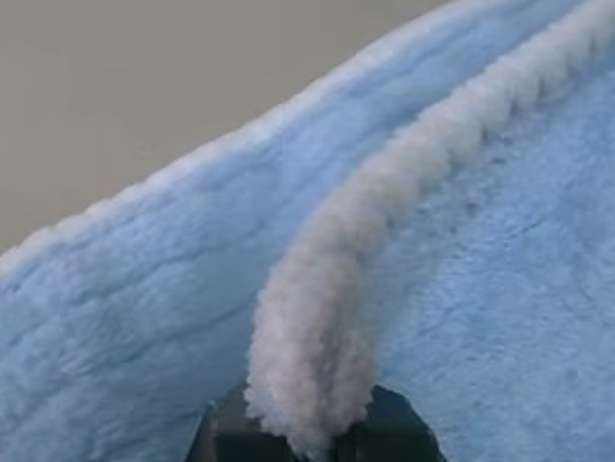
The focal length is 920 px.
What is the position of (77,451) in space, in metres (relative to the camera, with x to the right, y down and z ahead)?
(-0.025, 0.024, 0.096)

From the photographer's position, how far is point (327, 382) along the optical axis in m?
0.078

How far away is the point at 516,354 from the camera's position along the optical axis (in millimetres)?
115

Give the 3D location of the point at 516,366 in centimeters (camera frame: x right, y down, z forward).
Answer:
(2.6, 1.7, 11.4)

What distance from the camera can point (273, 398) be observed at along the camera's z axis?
0.252ft

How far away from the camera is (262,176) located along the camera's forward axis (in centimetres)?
12.3

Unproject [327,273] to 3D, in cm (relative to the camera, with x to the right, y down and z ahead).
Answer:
(0.2, 0.4, 8.4)

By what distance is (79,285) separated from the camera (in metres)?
0.108

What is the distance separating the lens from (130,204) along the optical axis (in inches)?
4.58

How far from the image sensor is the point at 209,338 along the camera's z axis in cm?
10.6

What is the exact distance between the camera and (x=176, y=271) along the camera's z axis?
111 millimetres

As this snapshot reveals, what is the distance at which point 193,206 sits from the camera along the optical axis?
0.386 feet
